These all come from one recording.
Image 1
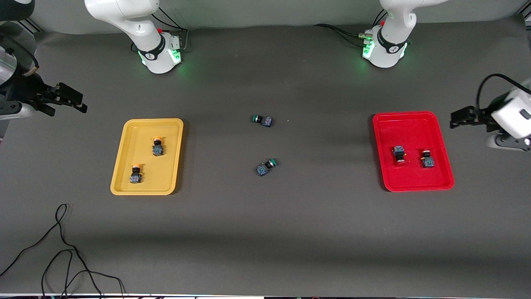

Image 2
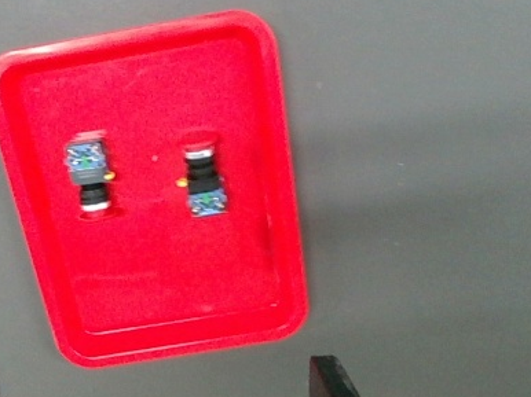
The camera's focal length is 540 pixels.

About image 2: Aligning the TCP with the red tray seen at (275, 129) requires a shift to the right.
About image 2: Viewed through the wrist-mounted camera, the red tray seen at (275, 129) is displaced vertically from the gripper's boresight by 9 cm up.
